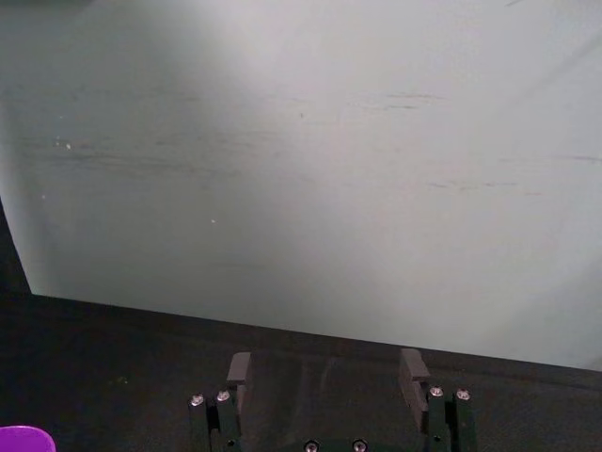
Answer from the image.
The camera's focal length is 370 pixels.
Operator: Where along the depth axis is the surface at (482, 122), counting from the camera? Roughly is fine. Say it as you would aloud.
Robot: five hundred eighty-nine millimetres
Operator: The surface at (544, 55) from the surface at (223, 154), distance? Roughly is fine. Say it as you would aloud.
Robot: five hundred forty-two millimetres
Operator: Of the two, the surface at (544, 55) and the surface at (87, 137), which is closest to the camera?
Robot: the surface at (544, 55)
